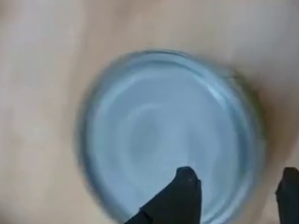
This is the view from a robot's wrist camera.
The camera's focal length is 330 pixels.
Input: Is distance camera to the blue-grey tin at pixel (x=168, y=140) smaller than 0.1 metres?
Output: no
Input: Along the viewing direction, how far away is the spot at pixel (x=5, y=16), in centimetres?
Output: 22.5 centimetres
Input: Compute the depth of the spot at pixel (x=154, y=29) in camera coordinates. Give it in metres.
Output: 0.176 metres
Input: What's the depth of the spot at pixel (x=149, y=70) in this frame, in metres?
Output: 0.164 metres
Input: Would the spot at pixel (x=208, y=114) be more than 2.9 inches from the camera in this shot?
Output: yes
